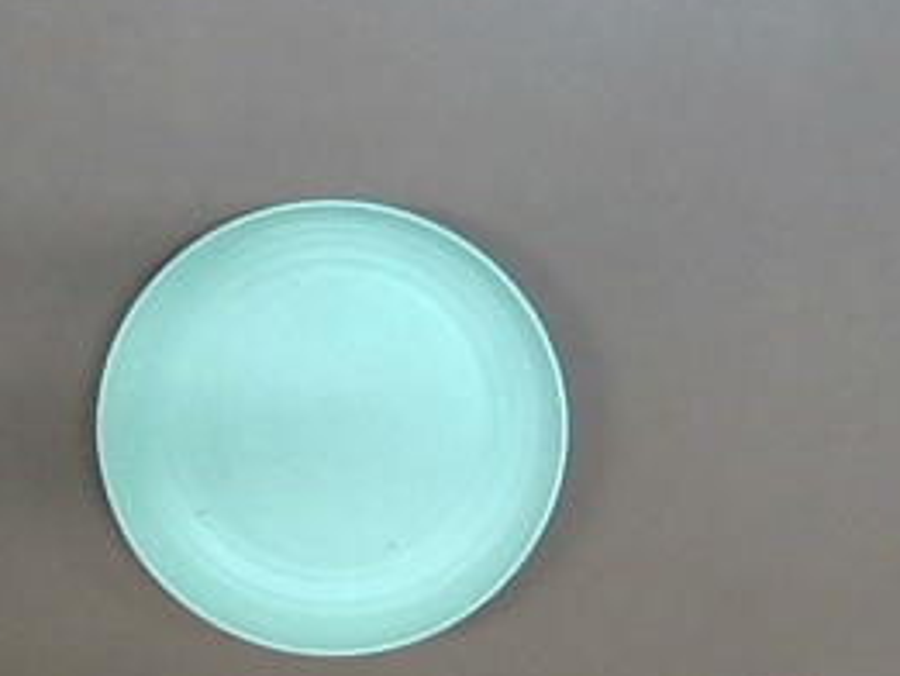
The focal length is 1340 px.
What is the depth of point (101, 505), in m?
0.663
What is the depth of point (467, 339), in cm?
64.7
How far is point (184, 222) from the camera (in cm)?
64.3
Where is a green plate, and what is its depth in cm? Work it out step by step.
Position in the image: (329, 425)
Edge pixels: (98, 429), (570, 429)
Apparent size = 570 - 98 = 472 px
Real size ~ 22.6 cm
Depth = focal length * real size / apparent size = 1340 * 22.6 / 472 = 64.2 cm
